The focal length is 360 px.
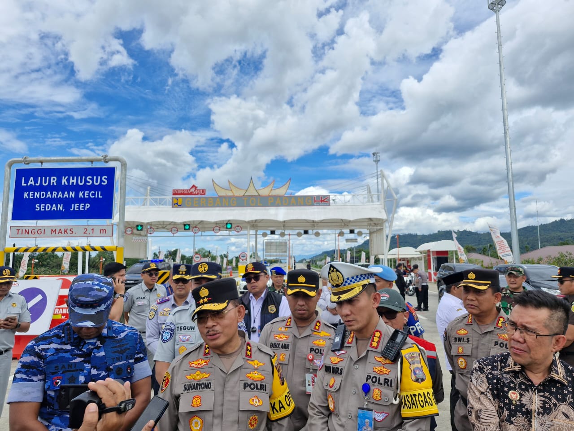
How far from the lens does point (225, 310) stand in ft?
7.23

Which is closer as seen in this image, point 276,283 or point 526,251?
point 276,283

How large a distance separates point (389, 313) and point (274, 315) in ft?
5.73

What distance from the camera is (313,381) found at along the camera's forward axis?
118 inches

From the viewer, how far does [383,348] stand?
2.17 m

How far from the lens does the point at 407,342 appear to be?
85.4 inches

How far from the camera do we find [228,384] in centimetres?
215

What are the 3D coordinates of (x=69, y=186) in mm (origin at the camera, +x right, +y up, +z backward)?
(-4007, 541, -6559)

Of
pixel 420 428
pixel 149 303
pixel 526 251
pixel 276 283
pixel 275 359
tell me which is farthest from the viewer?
pixel 526 251

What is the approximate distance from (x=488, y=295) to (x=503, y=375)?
1402mm

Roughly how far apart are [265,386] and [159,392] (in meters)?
0.63

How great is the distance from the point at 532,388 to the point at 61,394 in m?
2.34

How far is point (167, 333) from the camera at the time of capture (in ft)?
11.4

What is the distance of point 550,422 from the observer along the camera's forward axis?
5.63ft

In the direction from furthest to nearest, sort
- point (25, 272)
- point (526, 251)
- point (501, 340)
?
point (526, 251), point (25, 272), point (501, 340)

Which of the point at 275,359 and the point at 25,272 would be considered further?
the point at 25,272

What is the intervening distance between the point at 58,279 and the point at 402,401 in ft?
26.9

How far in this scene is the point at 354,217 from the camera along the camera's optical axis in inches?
949

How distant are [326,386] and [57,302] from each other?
7859 mm

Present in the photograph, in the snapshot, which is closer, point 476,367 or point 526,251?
point 476,367

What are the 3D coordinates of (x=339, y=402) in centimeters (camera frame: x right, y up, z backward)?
(32, -115, -219)

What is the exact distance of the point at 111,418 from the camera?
1.53 meters

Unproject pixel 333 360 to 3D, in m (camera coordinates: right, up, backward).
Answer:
(0.30, -0.94, -2.30)
